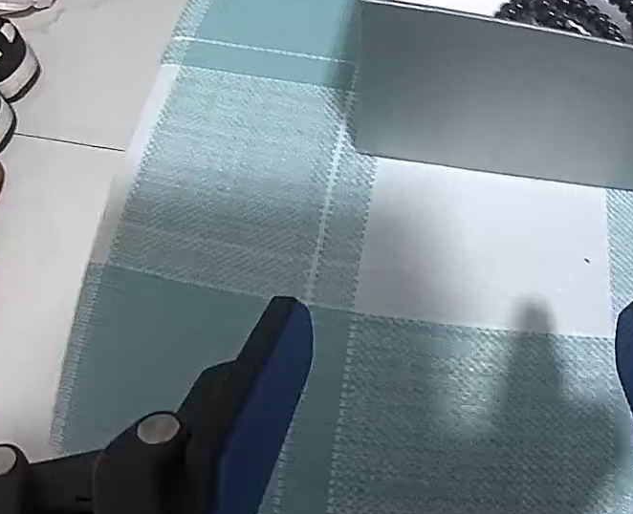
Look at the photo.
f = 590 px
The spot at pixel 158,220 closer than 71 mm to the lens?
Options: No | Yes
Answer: No
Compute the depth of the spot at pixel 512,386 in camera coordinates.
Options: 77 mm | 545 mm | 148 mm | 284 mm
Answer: 148 mm
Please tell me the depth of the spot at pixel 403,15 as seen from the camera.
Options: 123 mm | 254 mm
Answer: 123 mm
